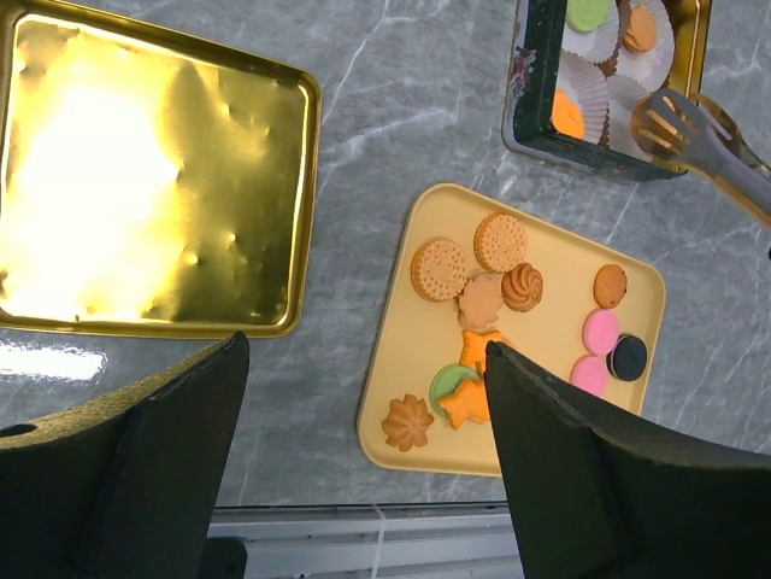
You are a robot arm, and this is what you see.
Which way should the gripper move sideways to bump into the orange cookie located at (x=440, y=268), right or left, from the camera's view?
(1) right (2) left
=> (1)
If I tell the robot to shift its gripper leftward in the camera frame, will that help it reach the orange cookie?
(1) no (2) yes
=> (1)
